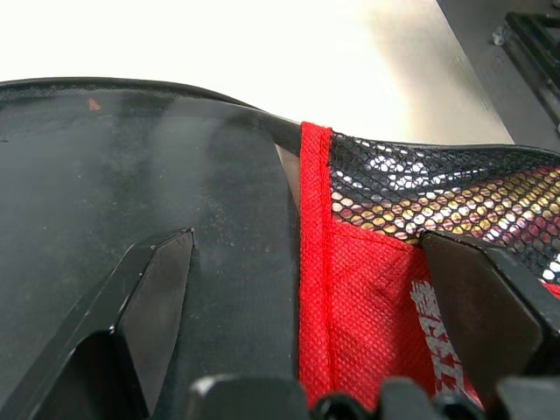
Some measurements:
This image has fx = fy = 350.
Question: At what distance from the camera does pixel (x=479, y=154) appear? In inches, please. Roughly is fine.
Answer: 5 inches

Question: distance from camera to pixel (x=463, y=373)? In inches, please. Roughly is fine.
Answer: 3 inches

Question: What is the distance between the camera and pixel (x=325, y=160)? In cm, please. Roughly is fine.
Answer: 12 centimetres

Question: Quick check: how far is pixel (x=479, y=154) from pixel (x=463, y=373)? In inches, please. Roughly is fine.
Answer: 3 inches

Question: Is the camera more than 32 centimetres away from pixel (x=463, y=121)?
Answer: no

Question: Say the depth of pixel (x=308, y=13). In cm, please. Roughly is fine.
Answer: 24 centimetres

